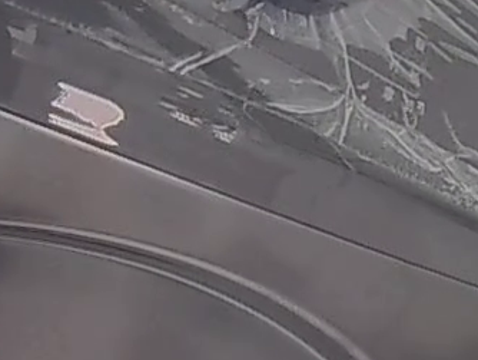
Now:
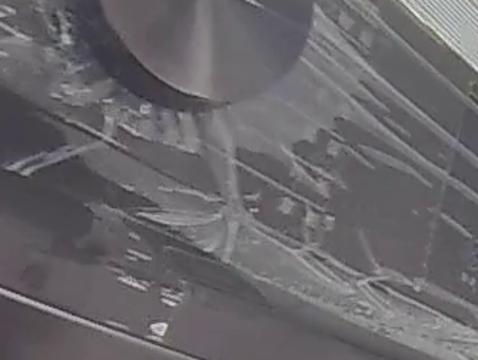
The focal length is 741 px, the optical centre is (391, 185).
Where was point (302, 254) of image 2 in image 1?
[401, 135]
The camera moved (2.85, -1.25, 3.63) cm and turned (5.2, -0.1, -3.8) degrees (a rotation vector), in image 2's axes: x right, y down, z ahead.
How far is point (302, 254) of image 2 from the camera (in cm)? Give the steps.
Match in image 1: (401, 135)
Lens distortion: small
Without the rotation = (401, 135) rotated by (-5.2, 0.1, 3.8) degrees = (403, 203)
Disparity in x = 403 − 302 = 101 px
Pixels from centre = 403 − 391 = 12 px
Depth = (focal length × move right − pixels from centre × move ahead) ÷ disparity = (741 × 2.85 − 12 × 3.63) ÷ 101 = (2111.85 − 43.56) ÷ 101 = 2068.29 ÷ 101 = 20.5 cm
